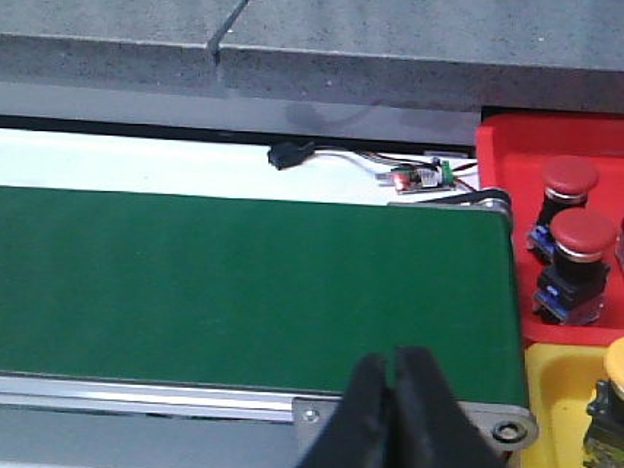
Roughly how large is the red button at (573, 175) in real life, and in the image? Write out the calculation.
Physical size ≈ 3.5 cm
Edge pixels: (543, 175), (598, 175)
Size in pixels = 598 - 543 = 55 px
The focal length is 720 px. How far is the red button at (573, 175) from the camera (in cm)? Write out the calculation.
Distance from the camera = focal length · physical size / size in pixels = 720 · 3.5 / 55 = 45.8 cm
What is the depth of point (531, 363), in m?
0.41
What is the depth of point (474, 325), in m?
0.37
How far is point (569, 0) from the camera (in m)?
0.67
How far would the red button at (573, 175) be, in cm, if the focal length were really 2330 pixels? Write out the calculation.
Distance from the camera = focal length · physical size / size in pixels = 2330 · 3.5 / 55 = 148.3 cm
